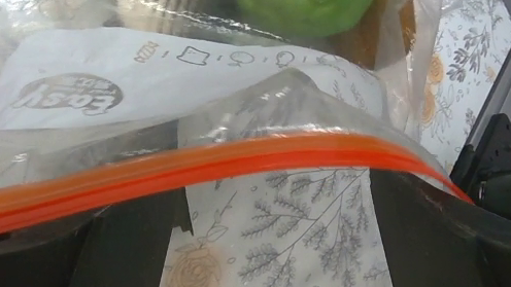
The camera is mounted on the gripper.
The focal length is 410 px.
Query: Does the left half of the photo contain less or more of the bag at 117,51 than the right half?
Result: more
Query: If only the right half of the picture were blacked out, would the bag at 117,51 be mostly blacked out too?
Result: no
